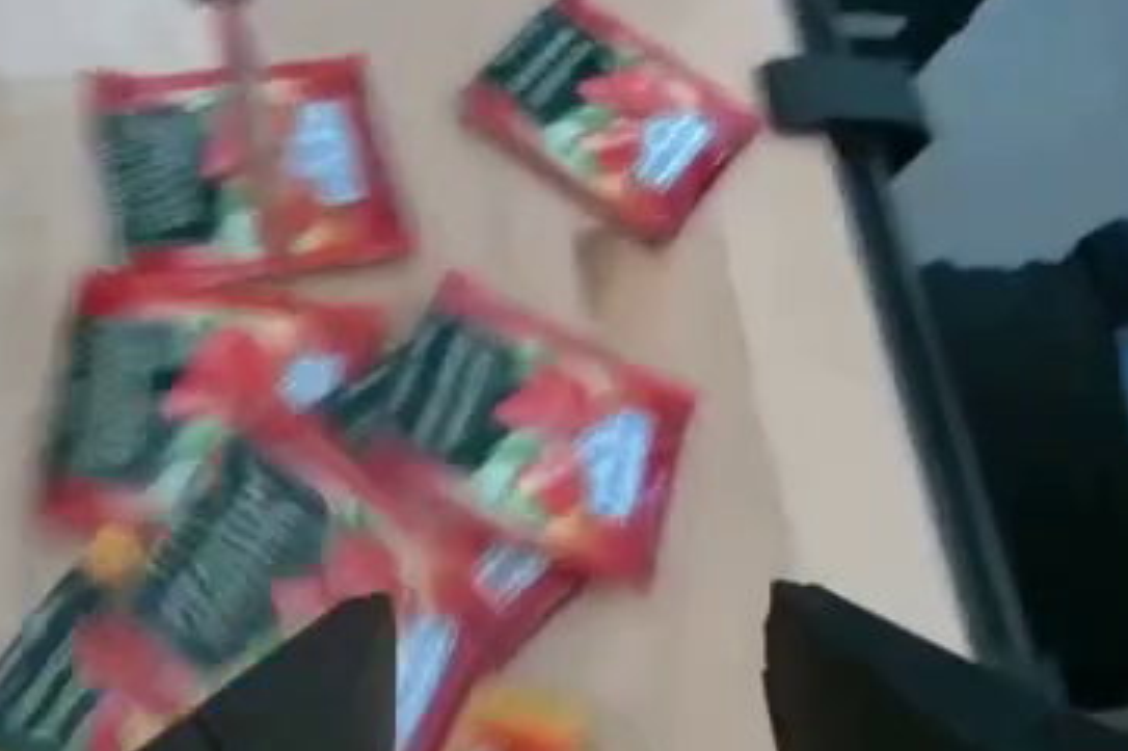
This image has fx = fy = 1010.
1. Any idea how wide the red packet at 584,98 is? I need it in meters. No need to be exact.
0.07 m.
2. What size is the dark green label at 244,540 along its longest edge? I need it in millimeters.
45 mm.
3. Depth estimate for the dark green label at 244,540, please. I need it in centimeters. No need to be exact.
22 cm.
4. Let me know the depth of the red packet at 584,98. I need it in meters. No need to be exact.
0.30 m.
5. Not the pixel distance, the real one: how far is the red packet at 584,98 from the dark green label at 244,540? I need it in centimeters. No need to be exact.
17 cm.
